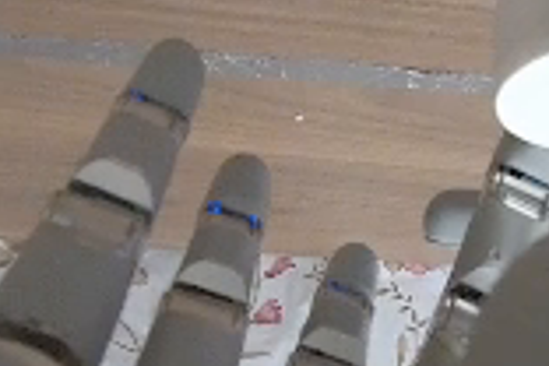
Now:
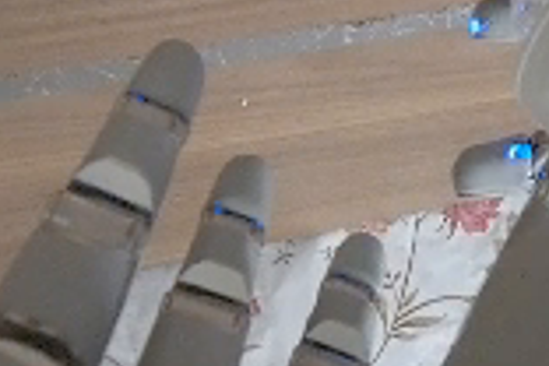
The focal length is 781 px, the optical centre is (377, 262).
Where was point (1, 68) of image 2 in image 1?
[66, 30]
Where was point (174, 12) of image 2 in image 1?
[241, 17]
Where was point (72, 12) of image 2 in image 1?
out of view
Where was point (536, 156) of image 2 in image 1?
hidden
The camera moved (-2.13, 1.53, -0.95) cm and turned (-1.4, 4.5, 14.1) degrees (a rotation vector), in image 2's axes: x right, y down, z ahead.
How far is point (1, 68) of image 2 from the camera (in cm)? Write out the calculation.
In image 1: (66, 30)
Lens distortion: small, but non-square pixels can throw off triangulation
Depth by eye ≈ 35.3 cm
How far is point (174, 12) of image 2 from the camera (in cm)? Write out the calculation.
In image 1: (241, 17)
Lens distortion: small, but non-square pixels can throw off triangulation
Depth by eye ≈ 35.4 cm
